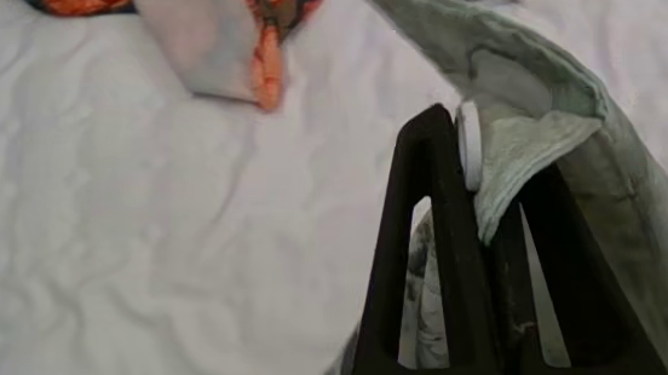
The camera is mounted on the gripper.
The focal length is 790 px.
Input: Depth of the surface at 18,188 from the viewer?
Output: 665 mm from the camera.
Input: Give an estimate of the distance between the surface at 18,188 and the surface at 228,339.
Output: Close to 239 mm.
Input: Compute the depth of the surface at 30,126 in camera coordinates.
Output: It's roughly 697 mm from the lens.
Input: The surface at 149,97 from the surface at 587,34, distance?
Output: Best guess: 380 mm.
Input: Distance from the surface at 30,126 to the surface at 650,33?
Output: Looks like 534 mm.
